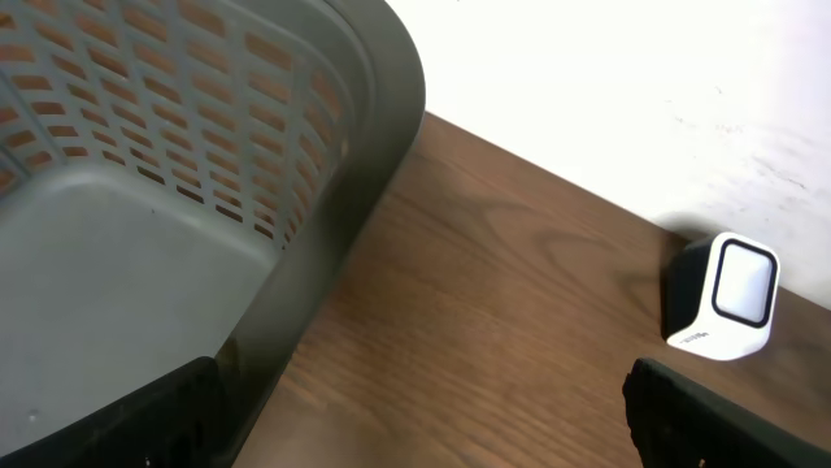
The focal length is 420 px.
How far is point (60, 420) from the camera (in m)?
0.306
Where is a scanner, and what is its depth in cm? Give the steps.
Pixel: (727, 293)
Opposite edges: (719, 359), (723, 233)
Size in pixels = √((723 − 719)² + (359 − 233)²) = 126 px
True size ≈ 14.3 cm
Depth = focal length × true size ÷ size in pixels = 420 × 14.3 ÷ 126 = 47.7 cm
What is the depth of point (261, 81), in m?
0.215
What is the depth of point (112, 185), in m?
0.374
